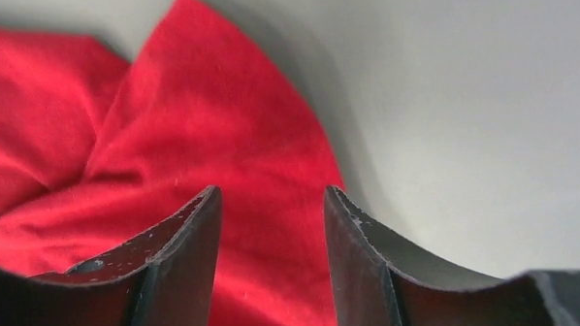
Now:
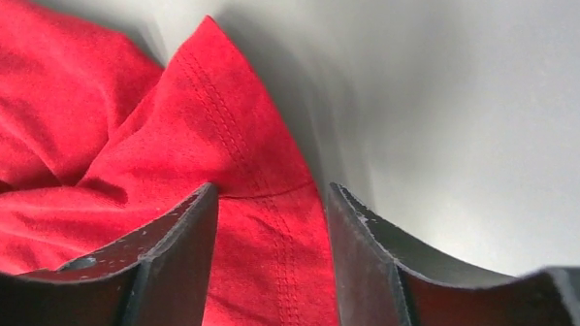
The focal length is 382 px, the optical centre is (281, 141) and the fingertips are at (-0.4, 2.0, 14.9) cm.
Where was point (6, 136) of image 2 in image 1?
out of view
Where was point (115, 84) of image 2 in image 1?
[89, 83]
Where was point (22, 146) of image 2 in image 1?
[7, 167]
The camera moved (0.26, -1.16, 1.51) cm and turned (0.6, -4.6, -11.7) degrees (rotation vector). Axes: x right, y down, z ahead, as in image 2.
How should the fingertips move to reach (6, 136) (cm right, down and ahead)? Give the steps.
In image 1: out of view, so can't triangulate
Estimated depth ~ 20.0 cm
Right of the camera ~ -14.6 cm
Down from the camera ~ -0.3 cm
From the fingertips = (right, down, depth) - fingertips = (-14.6, -0.3, 20.0) - (-0.4, 2.0, 14.9) = (-14.2, -2.3, 5.1) cm
Between the fingers? no
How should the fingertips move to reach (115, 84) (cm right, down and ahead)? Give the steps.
In image 1: (89, 83)
Lens distortion: too large to triangulate
Estimated depth ~ 17.4 cm
Right of the camera = (x - centre x) * depth / focal length = (115 - 281) * 17.4 / 382 = -7.6 cm
Down from the camera = (y - centre y) * depth / focal length = (84 - 141) * 17.4 / 382 = -2.6 cm
From the fingertips = (right, down, depth) - fingertips = (-7.6, -2.6, 17.4) - (-0.4, 2.0, 14.9) = (-7.2, -4.6, 2.5) cm
Between the fingers? no
